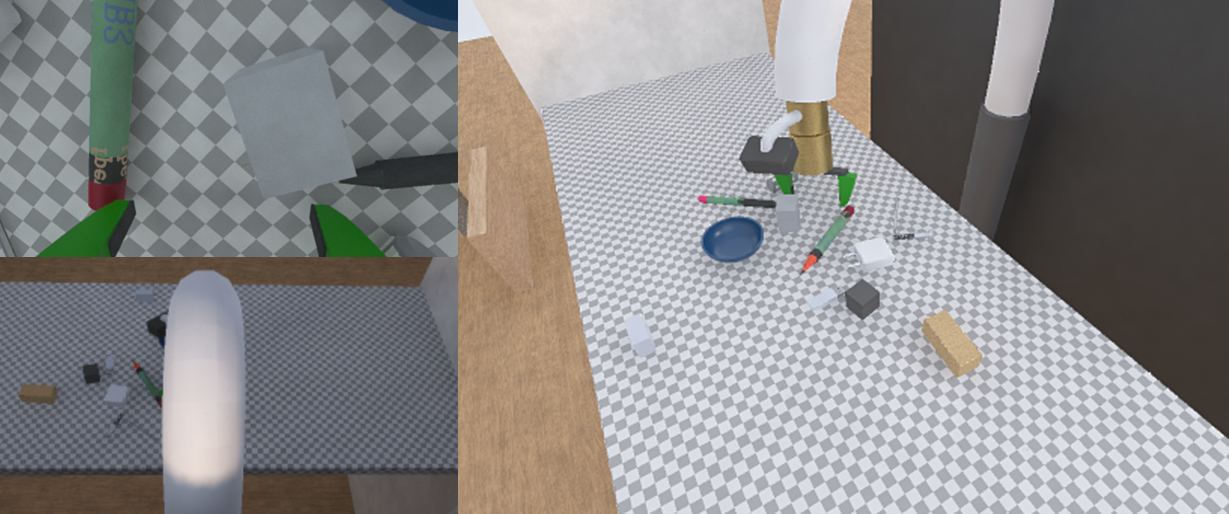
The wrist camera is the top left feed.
What distance is there between the block at (290, 122) and the marker at (111, 81)? Answer in centimetres. 6.9
Distance of point (343, 104) from the lens? Answer in centimetres. 11.6
Are the camera and the block at (290, 122) less than 18cm apart? Reply YES or NO. YES
Estimate the camera's range to point (370, 96). Answer in centimetres. 11.3
Find the distance between the marker at (111, 81) and the camera. Answer in centimetres. 11.2
Point (58, 168) is how far from the camera? Answer in centimetres. 14.4
Tell me the distance from the camera to point (188, 173). Answer in centimetres. 13.5
Between point (370, 96) and point (67, 213), how far is it? Answer in centimetres. 14.8
